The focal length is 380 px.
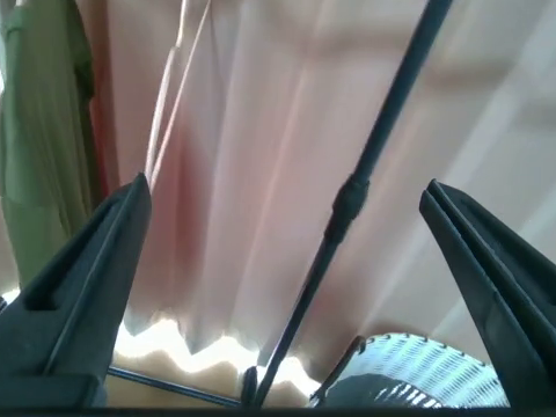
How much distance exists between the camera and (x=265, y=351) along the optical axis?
42.58 inches

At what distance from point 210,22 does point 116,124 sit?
0.780 feet

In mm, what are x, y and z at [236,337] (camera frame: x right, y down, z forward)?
(-118, 370, 1073)

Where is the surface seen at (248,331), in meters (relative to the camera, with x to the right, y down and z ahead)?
(-0.083, 0.343, 1.043)

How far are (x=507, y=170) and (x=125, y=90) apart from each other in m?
0.668

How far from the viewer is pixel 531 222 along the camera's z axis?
2.430 ft

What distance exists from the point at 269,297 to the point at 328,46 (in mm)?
609

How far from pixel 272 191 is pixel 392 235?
273mm

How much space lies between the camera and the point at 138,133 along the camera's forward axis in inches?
25.13

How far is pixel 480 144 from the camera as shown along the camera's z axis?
661 millimetres

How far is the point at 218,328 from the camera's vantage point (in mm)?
1049

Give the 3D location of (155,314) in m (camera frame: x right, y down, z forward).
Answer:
(-0.336, 0.292, 1.020)

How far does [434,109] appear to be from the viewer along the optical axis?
62.3 centimetres

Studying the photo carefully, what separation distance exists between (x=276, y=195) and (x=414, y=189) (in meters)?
0.262

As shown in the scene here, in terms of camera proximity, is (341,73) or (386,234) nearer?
(341,73)

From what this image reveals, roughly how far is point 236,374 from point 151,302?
0.306m

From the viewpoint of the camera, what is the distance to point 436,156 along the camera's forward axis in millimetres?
682

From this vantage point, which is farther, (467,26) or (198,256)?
(198,256)

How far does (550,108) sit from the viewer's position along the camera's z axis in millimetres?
607

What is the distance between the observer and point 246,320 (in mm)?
1011
